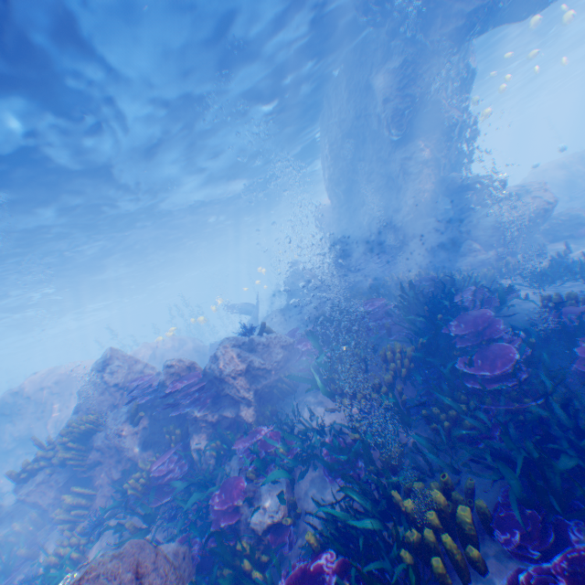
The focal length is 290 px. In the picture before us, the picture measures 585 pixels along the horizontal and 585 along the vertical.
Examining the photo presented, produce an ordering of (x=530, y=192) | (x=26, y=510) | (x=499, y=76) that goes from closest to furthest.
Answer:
1. (x=26, y=510)
2. (x=530, y=192)
3. (x=499, y=76)

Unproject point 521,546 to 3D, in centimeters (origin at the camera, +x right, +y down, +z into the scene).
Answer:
(282, 312, 360)

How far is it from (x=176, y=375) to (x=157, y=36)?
10.4m

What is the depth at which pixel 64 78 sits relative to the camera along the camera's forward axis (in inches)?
353

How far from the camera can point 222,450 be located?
794 centimetres

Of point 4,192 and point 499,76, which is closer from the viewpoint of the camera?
point 4,192

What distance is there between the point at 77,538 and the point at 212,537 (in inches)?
159

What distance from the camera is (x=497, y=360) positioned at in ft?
18.6

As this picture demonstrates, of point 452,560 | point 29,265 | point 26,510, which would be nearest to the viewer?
point 452,560

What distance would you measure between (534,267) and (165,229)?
2577 cm

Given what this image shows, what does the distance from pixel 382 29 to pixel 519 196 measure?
9812 millimetres

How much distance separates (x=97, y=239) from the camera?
2138 centimetres

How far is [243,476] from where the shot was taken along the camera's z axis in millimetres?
6543

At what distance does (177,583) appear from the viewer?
3.82m

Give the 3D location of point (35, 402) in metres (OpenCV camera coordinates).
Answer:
(-14.28, 6.11, 16.23)

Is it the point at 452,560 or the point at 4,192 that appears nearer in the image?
the point at 452,560

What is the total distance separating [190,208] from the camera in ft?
78.7

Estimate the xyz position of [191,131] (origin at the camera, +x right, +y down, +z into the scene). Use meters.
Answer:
(-4.95, -7.90, 14.33)

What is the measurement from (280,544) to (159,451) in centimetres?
483

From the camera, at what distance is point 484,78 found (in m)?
26.7

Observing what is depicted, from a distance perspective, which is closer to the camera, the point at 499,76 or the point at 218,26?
the point at 218,26

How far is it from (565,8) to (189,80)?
90.5 feet

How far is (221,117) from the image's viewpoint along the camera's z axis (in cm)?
1440
